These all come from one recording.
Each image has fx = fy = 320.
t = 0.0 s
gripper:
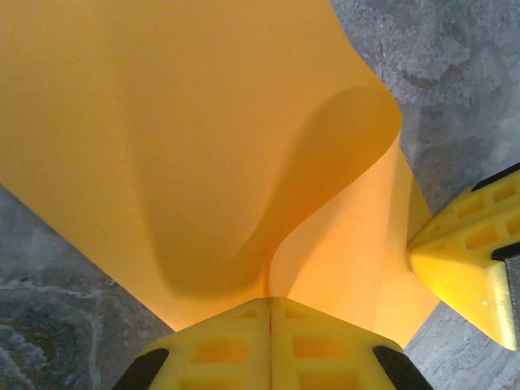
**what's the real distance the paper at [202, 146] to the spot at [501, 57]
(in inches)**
5.6

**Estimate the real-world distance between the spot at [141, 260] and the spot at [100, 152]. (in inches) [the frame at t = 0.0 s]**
1.1

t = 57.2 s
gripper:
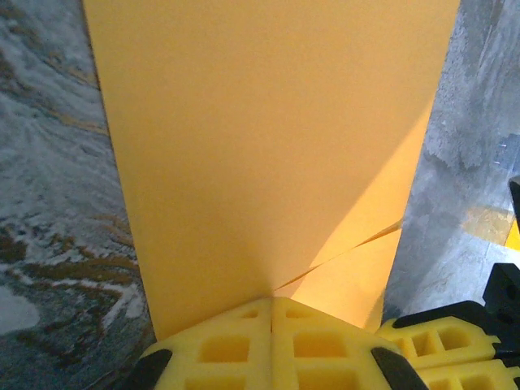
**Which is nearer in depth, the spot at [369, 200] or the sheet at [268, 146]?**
sheet at [268, 146]

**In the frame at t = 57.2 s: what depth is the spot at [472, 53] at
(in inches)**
5.3

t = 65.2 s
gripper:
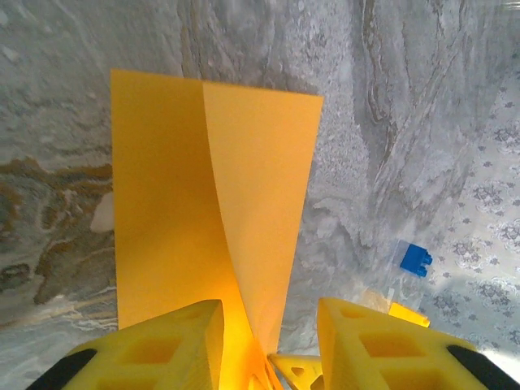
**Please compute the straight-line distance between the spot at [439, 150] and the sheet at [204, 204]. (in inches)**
12.9

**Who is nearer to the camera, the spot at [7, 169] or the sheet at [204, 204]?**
spot at [7, 169]

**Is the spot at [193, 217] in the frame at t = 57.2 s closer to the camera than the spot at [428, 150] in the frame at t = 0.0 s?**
Yes.

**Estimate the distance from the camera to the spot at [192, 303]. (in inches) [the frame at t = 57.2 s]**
2.9

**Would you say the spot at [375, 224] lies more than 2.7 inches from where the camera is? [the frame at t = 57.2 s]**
Yes.

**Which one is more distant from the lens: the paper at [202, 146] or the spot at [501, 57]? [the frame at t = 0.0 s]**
spot at [501, 57]

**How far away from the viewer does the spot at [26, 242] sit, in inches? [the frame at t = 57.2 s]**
1.9

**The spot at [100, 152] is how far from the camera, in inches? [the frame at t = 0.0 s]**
2.9

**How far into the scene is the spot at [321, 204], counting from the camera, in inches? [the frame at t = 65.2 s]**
7.4

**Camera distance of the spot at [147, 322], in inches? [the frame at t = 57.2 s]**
2.7

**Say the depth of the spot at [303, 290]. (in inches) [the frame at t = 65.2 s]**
8.1

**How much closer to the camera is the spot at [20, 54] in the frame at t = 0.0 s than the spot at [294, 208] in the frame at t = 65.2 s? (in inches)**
3.9

